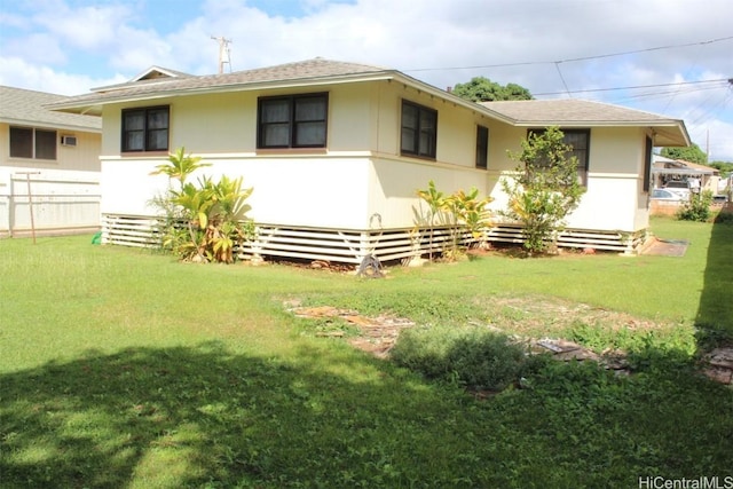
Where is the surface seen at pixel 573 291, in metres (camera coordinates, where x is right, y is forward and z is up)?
(3.04, 9.27, -0.69)

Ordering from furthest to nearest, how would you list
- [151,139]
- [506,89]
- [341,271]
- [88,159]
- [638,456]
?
[506,89] > [88,159] > [151,139] > [341,271] > [638,456]

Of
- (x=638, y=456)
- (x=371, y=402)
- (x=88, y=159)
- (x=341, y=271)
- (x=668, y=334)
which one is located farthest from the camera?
(x=88, y=159)

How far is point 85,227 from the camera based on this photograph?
1884 centimetres

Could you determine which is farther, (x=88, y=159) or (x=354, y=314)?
(x=88, y=159)

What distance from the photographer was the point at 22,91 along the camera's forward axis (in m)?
22.7

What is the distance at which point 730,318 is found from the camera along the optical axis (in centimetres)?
714

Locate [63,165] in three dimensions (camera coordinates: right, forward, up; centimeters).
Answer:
(-992, 2069, 259)

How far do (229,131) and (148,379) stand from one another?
8.48m

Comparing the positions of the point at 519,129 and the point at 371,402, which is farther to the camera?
the point at 519,129

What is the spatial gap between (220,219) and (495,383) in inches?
336

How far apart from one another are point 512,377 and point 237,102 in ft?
30.0

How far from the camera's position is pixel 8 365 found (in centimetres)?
505

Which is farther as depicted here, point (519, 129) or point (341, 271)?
point (519, 129)

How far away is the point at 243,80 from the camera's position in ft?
39.1

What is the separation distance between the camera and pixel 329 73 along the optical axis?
10.8 m

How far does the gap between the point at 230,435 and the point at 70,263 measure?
28.8 feet

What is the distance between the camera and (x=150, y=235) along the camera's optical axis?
46.6ft

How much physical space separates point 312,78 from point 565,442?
8.16 metres

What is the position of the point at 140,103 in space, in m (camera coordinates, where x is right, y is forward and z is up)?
(-4.99, 13.93, 3.11)

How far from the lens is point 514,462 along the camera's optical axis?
357 centimetres

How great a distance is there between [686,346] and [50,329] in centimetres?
611

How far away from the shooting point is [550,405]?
4434 mm
